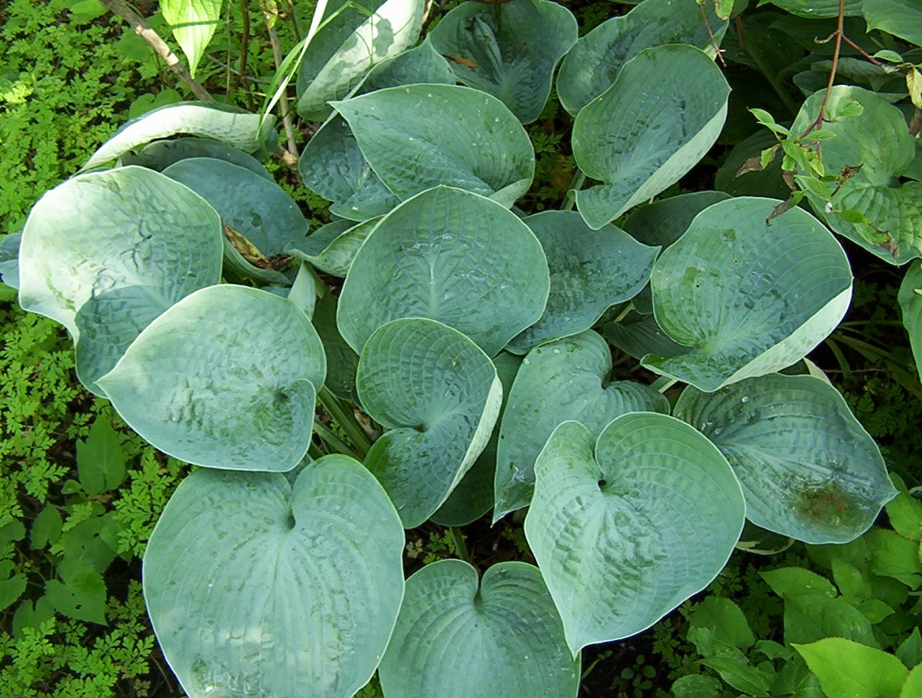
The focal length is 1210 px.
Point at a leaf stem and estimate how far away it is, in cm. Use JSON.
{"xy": [346, 422], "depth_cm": 139.8}
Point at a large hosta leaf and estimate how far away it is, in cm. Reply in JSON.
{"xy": [630, 523], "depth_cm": 115.7}
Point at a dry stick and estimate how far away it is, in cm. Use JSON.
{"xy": [284, 93], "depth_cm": 160.3}
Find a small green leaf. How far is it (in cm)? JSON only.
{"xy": [100, 460], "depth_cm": 154.8}
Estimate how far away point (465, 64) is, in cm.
147.7
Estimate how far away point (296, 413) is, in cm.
120.5
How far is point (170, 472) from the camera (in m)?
1.532
